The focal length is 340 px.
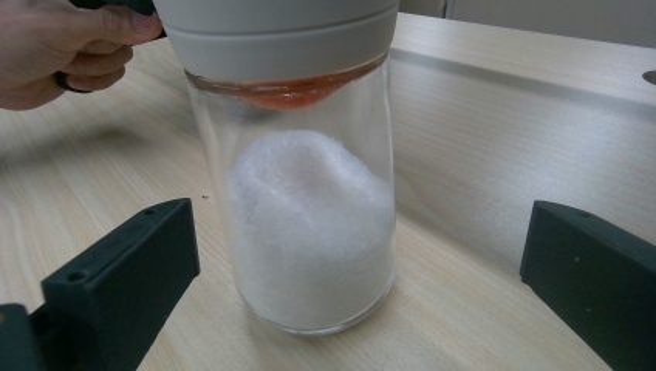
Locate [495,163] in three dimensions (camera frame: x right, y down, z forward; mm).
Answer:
(103, -14, 203)

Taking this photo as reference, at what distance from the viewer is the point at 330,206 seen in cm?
9.0

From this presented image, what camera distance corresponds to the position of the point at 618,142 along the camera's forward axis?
0.212 metres

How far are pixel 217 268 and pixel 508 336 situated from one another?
0.123 metres

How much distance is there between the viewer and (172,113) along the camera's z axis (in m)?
0.274

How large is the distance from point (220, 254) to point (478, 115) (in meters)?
0.203

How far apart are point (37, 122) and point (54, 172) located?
0.296ft

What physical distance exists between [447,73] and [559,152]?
134mm

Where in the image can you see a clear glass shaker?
[310,224]

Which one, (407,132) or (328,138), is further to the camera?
(407,132)

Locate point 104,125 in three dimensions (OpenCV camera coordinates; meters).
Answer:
(-0.175, -0.048, 0.263)

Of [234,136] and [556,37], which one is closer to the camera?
[234,136]

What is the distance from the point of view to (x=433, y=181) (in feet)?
0.633

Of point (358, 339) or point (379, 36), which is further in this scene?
point (358, 339)

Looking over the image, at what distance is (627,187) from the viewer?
0.589 feet

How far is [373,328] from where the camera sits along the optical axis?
128mm

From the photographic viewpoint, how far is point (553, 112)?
244 mm

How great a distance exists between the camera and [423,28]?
41.1 centimetres
